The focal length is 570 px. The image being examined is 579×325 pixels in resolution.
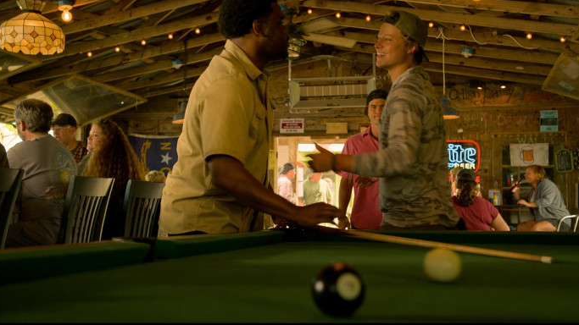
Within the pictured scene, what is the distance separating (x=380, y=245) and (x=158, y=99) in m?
10.5

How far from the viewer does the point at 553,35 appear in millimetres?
7712

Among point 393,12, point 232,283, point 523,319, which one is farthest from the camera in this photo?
point 393,12

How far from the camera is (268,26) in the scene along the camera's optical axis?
2442mm

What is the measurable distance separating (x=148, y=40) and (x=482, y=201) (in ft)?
19.9

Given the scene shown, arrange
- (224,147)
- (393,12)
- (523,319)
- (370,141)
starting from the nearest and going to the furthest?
(523,319), (224,147), (393,12), (370,141)

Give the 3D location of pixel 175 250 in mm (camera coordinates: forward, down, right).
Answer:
(1820, 282, -361)

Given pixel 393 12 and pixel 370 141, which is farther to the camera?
pixel 370 141

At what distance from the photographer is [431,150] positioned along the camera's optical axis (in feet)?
8.12

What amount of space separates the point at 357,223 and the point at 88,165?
6.92 feet

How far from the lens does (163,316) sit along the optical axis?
3.13ft

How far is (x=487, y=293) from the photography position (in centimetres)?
122

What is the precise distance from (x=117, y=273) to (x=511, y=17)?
278 inches

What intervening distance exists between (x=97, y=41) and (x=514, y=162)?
742cm

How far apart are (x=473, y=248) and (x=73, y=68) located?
840 centimetres

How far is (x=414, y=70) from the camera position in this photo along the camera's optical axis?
2527 millimetres

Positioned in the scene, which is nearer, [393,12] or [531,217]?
[393,12]

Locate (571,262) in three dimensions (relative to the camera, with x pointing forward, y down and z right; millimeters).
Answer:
(1780, 316, 888)

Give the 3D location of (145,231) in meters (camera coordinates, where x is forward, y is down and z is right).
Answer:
(4.22, 0.51, -1.06)

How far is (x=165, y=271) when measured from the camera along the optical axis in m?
1.50

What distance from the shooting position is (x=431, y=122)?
2477 mm

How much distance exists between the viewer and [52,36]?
491 cm
